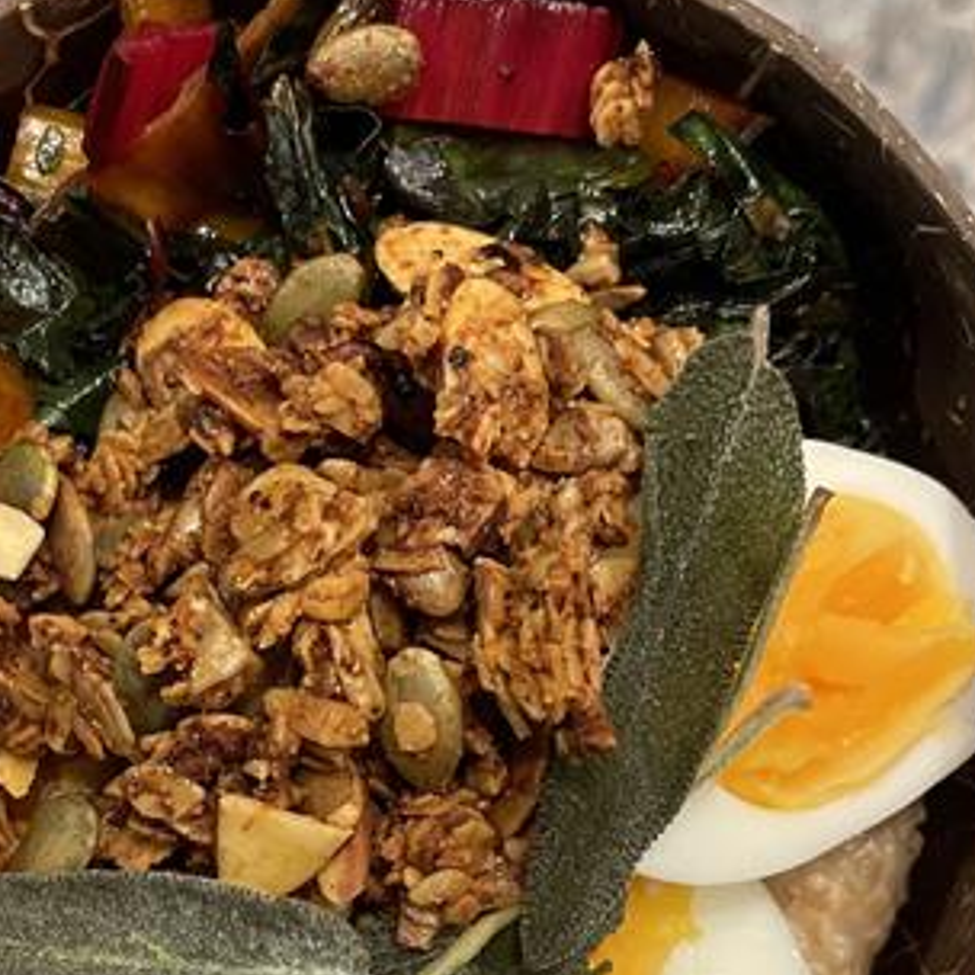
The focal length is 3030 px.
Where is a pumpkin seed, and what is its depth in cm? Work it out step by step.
Position in the image: (424, 720)
Opposite edges: (415, 649), (431, 790)
Size in the image = sqrt((431 - 415)^2 + (790 - 649)^2) = 142 px
Real size: about 1.3 cm
Depth = focal length * real size / size in the image = 3030 * 1.3 / 142 = 27.7 cm
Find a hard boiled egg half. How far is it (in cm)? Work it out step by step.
Position in the image: (851, 678)
Opposite edges: (748, 877), (947, 492)
Size in the image = sqrt((947 - 748)^2 + (877 - 492)^2) = 433 px
Real size: about 4.4 cm
Depth = focal length * real size / size in the image = 3030 * 4.4 / 433 = 30.8 cm
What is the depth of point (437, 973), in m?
0.288
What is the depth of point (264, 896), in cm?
28.2
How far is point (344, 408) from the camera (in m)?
0.288
